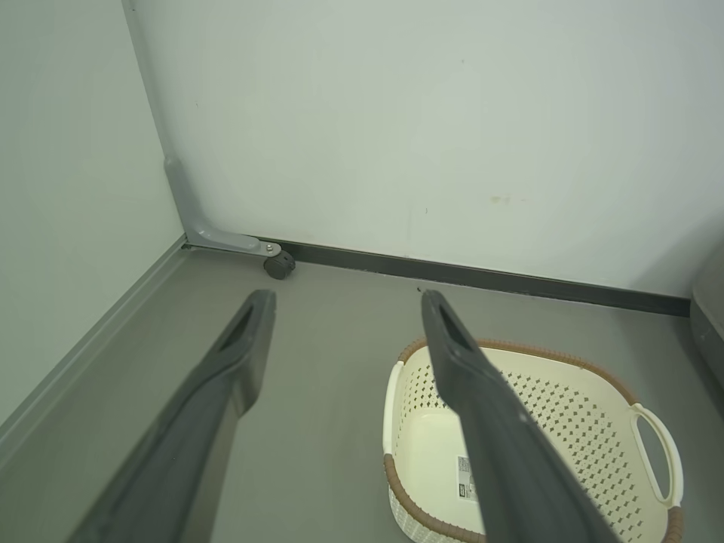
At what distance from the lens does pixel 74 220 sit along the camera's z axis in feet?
1.651

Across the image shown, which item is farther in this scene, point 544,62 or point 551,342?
point 551,342

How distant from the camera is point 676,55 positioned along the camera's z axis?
0.501m

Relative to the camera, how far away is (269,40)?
22.59 inches

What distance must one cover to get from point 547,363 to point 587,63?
0.425 metres

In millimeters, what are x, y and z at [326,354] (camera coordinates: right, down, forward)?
(-61, 148, 642)

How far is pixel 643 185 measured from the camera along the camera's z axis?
61.7 cm

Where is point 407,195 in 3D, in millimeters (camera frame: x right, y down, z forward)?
(87, -143, 700)

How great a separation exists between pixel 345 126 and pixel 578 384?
533 millimetres

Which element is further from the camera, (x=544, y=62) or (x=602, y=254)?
(x=602, y=254)

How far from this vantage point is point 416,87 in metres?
0.585

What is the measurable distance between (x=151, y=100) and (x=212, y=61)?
0.130 metres

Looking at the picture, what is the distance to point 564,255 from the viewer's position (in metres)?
0.724

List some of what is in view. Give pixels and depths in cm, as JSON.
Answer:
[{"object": "basket", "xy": [538, 356], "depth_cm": 48.6}]

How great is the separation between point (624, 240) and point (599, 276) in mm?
87

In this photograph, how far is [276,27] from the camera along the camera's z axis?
1.840ft

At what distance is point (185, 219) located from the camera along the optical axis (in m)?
0.748

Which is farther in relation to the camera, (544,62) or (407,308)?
(407,308)
